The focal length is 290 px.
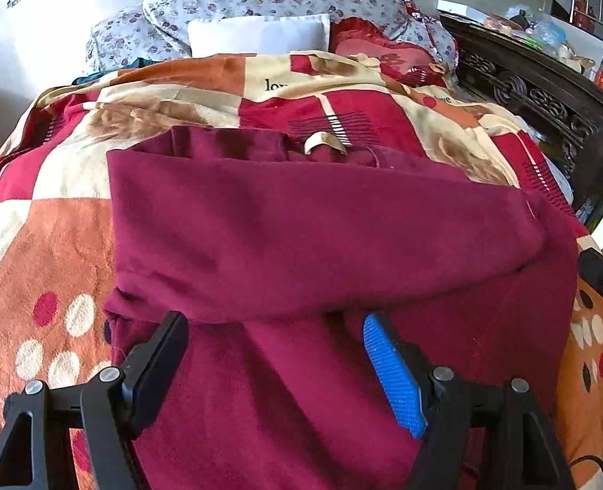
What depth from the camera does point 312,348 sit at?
165 millimetres

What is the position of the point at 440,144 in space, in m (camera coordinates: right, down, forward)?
(0.220, -0.155, 0.394)

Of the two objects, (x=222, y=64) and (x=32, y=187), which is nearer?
(x=32, y=187)

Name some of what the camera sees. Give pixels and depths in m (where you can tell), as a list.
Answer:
- white pillow (260, 35): 0.612 m
- maroon garment (301, 241): 0.200 m
- beige neck label (322, 141): 0.268 m
- patterned blanket (21, 260)

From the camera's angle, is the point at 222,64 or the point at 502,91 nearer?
the point at 222,64

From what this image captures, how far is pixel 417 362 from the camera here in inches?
3.17

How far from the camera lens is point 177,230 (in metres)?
0.196

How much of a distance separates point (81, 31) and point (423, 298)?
1162 mm

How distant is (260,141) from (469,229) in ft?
0.691

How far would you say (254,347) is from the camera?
172 mm

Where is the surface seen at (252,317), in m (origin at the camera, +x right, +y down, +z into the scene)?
(-0.030, 0.045, 0.173)

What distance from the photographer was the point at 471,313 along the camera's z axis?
0.185 m

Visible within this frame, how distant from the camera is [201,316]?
0.169 meters

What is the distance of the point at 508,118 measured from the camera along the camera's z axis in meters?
0.496

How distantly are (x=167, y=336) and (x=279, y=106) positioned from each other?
1.308 feet

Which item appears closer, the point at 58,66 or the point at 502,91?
the point at 58,66

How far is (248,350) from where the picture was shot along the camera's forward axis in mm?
171

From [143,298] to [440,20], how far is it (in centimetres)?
157.7
